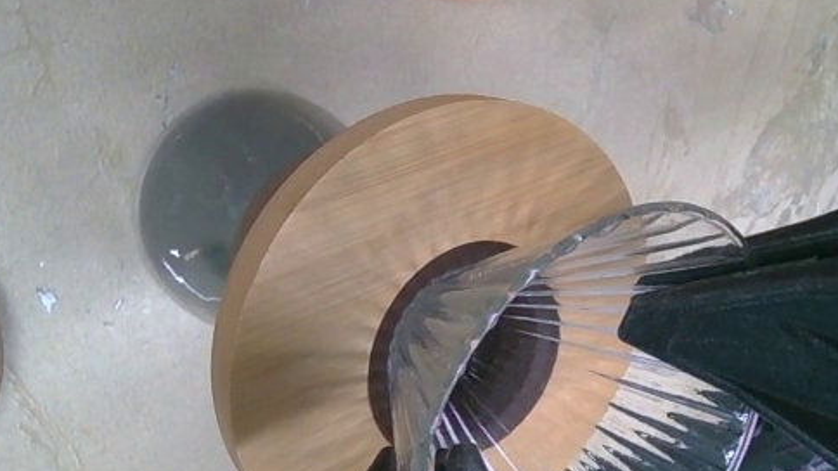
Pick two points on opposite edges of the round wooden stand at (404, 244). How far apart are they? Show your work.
Actual span ≈ 9.7 cm
Edge pixels: (224, 431), (535, 109)
Apparent span = sqrt((535 - 224)^2 + (431 - 109)^2) = 448 px
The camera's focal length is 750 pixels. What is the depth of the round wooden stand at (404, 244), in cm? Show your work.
Depth = focal length * actual span / apparent span = 750 * 9.7 / 448 = 16.2 cm
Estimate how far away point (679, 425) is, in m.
0.188
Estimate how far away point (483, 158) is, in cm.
16.4
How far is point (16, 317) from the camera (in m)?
0.249
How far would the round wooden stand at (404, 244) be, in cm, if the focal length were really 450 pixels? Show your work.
Depth = focal length * actual span / apparent span = 450 * 9.7 / 448 = 9.7 cm
